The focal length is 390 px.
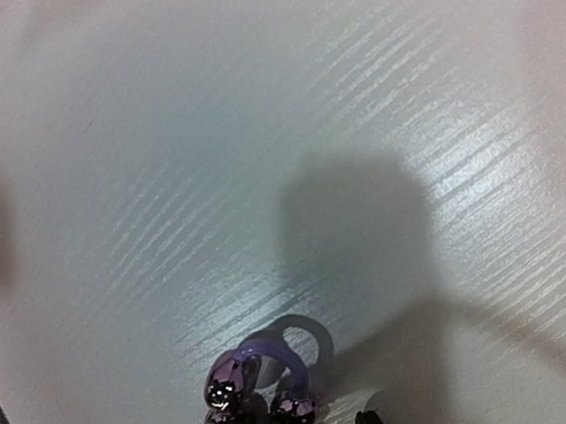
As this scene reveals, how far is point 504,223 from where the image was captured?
0.081 metres

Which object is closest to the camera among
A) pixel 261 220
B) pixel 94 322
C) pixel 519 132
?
pixel 519 132

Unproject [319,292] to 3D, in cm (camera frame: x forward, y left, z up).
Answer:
(9.6, -0.9, -2.0)

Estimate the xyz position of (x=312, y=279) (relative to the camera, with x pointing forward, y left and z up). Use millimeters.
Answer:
(96, -7, -17)

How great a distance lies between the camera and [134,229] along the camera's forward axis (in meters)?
0.115

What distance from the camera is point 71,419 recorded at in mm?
129

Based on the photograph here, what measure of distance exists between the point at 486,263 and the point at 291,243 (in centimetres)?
4.8

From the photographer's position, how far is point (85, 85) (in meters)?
0.123

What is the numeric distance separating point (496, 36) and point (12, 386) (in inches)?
9.08

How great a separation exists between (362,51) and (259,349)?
0.081m

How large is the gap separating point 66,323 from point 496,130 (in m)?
0.151

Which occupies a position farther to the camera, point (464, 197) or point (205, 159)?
point (205, 159)

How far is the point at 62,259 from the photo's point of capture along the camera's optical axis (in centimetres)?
12.6

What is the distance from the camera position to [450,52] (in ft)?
0.278

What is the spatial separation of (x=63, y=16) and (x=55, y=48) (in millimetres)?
14

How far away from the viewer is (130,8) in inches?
4.62

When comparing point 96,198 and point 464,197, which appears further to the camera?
point 96,198

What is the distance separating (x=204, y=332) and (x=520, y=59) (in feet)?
0.365

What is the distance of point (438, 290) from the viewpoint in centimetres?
8.6

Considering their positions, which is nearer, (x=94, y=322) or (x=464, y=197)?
(x=464, y=197)

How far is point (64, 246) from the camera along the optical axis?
0.413 feet

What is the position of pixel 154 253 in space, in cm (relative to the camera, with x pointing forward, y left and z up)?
(11.2, 3.8, -1.2)

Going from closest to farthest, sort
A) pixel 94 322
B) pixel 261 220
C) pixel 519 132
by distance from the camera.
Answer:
1. pixel 519 132
2. pixel 261 220
3. pixel 94 322
